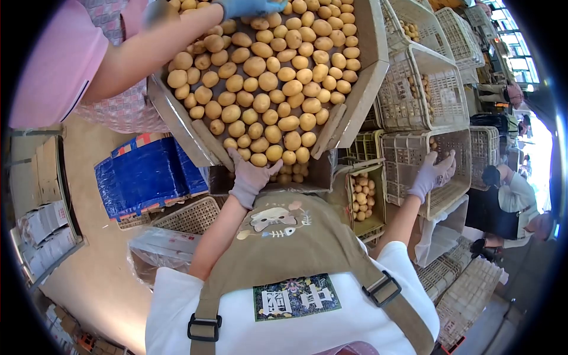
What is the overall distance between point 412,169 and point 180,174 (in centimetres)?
109.9

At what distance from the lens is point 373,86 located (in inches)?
14.74

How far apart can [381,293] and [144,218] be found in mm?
1319

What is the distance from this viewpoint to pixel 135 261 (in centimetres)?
67.6

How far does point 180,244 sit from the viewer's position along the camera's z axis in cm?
83.8

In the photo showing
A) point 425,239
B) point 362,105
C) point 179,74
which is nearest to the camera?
point 179,74

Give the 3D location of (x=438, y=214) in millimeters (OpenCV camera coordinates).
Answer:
(679, 164, 583)

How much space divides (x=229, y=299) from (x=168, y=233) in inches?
38.20

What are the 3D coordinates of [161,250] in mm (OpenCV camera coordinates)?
(-612, 363, 701)

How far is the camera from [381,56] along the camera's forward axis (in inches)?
13.54

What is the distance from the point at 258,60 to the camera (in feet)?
1.198

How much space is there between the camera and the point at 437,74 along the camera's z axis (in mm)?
729

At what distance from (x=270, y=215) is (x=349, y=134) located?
0.253 m

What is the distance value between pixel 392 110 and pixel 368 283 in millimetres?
793

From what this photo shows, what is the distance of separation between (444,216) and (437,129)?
39.6 cm

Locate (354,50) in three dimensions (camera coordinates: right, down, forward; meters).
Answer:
(0.194, -0.355, 0.394)

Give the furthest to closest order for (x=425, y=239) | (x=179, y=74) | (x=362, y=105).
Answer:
(x=425, y=239)
(x=362, y=105)
(x=179, y=74)

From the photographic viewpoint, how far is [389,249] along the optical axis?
292mm

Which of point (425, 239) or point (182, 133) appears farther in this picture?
point (425, 239)

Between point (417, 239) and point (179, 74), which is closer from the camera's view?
point (179, 74)

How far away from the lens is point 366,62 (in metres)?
0.393

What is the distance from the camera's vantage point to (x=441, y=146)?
2.823ft
